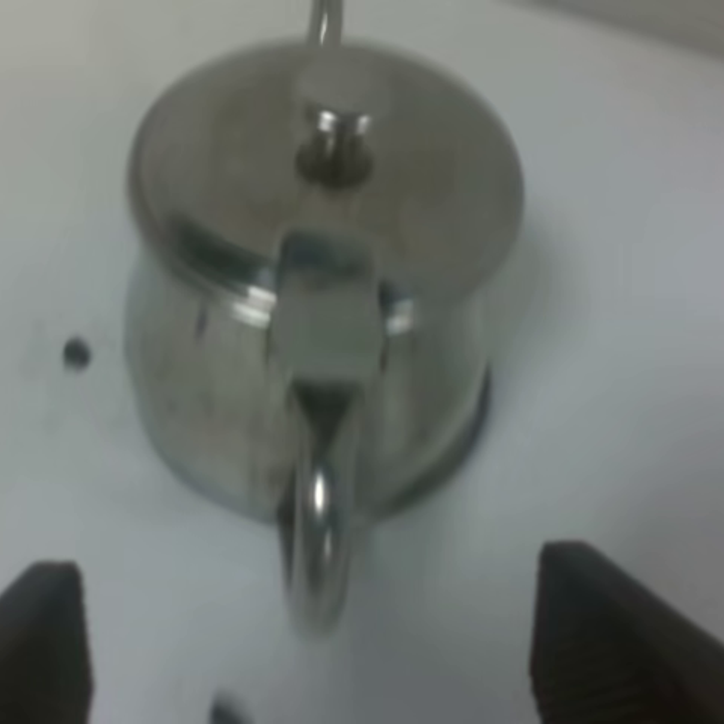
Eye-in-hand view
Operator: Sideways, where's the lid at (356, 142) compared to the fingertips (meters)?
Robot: 0.015 m right
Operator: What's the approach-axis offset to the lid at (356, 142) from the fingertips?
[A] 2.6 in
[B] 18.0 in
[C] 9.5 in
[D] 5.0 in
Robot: A
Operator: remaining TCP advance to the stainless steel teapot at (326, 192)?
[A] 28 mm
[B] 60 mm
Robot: B
